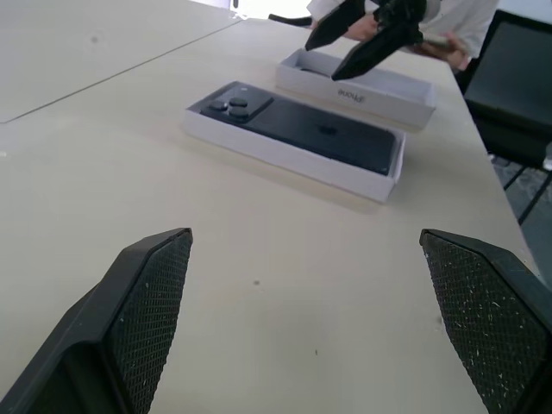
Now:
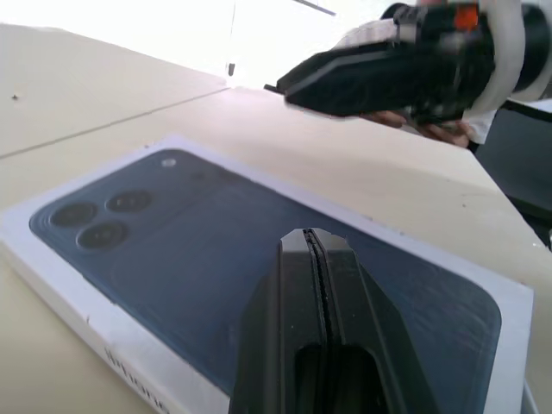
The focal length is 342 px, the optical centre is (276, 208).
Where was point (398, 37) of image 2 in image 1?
out of view
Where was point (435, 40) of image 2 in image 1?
out of view
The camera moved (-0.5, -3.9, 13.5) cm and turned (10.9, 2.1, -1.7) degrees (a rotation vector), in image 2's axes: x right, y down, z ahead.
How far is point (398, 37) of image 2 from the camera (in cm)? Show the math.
Same point in image 1: out of view, so can't triangulate
Depth ≈ 16.1 cm
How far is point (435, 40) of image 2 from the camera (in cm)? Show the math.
Same point in image 1: out of view, so can't triangulate
Depth ≈ 15.5 cm
